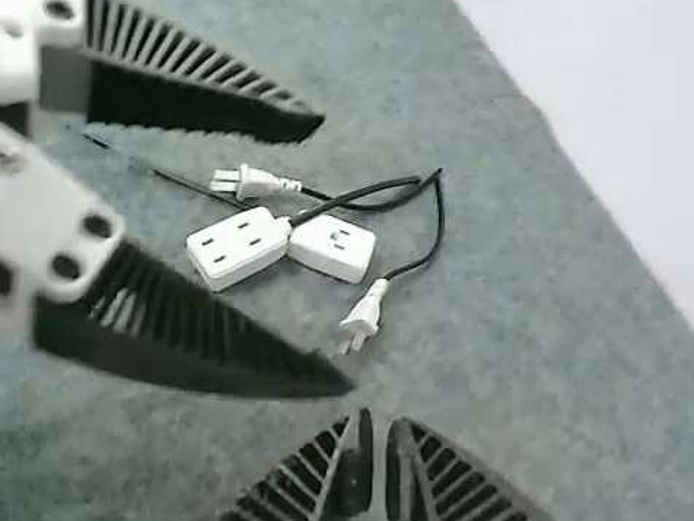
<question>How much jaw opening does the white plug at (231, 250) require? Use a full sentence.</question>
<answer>The white plug at (231, 250) is approximately 32 millimeters in width.</answer>
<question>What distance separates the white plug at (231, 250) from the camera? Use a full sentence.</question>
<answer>The camera sees the white plug at (231, 250) at a depth of 350 millimeters.</answer>
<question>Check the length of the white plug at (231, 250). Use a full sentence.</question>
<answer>The estimated length of the white plug at (231, 250) is 57 millimeters.</answer>
